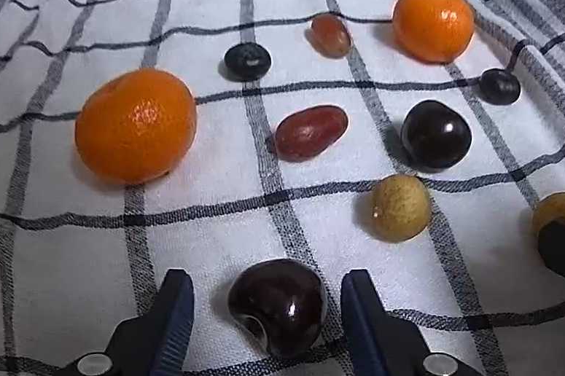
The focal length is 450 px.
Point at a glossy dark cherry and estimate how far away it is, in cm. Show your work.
Position in the image: (277, 307)
Edges: (249, 267), (317, 341)
Span in the image = √((317 − 249)² + (341 − 267)²) = 100 px
Actual span ≈ 2.8 cm
Distance from the camera = focal length × actual span / span in the image = 450 × 2.8 / 100 = 12.6 cm
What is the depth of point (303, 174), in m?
0.173
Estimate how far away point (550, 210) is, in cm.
14.3
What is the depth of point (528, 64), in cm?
20.9
